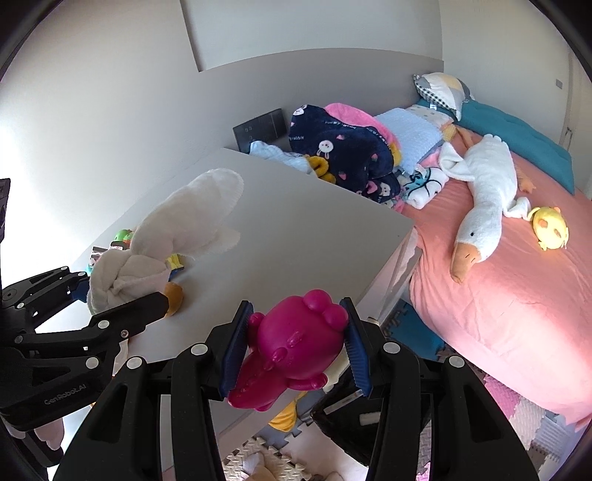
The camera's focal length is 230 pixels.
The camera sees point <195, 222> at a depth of 0.137 m.
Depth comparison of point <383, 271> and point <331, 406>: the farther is point <331, 406>.
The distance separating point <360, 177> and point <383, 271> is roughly 0.295 m.
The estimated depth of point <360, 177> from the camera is 0.480 m.
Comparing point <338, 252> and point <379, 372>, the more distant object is point <338, 252>.
